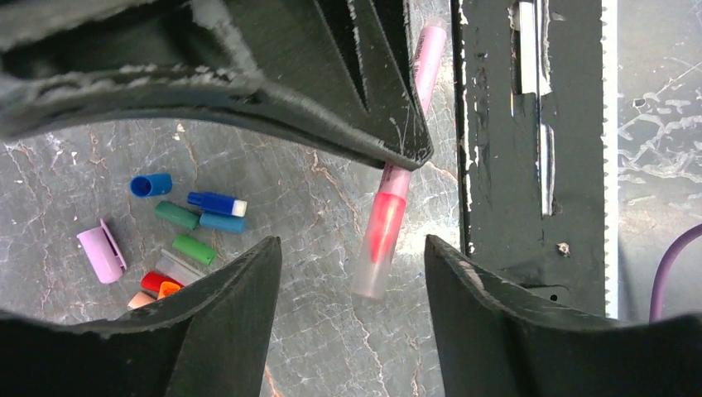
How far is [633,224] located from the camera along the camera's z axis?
29.3 centimetres

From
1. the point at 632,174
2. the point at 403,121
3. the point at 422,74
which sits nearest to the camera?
the point at 403,121

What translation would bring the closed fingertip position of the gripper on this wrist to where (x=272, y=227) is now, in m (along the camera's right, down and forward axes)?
(-0.062, 0.003, 0.125)

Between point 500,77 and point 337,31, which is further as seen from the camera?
point 500,77

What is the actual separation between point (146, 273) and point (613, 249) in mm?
371

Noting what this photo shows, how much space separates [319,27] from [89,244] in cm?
24.0

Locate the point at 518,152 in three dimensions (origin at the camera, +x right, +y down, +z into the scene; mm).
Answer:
(129, -37, 284)

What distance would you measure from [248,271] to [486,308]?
6.5cm

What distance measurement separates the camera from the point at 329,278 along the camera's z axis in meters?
0.281

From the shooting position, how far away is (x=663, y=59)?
285 mm

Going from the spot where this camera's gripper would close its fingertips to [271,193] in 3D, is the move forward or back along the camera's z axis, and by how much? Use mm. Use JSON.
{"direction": "forward", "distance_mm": 123}

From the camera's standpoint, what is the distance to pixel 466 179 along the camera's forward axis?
11.14 inches

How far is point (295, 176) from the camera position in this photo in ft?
0.894

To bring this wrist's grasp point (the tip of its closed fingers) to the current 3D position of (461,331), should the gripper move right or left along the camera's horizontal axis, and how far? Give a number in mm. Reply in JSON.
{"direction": "right", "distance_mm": 30}

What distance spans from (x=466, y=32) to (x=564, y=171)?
0.441 ft

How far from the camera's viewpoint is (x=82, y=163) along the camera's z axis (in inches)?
10.22

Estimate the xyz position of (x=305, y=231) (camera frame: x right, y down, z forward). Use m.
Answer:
(-0.040, 0.024, 0.276)

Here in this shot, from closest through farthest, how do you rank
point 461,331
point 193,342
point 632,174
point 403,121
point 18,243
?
point 193,342 → point 461,331 → point 403,121 → point 18,243 → point 632,174

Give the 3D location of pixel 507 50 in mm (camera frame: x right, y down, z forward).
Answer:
(118, -116, 278)

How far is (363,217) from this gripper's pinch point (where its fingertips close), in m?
0.130

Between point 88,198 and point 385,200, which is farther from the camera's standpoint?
point 88,198

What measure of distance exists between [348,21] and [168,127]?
0.216 m

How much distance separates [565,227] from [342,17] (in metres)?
0.269

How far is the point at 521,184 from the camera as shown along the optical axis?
0.285 meters

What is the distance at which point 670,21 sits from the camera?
11.16 inches

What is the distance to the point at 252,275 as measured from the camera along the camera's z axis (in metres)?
0.107

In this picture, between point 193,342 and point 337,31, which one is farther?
point 337,31
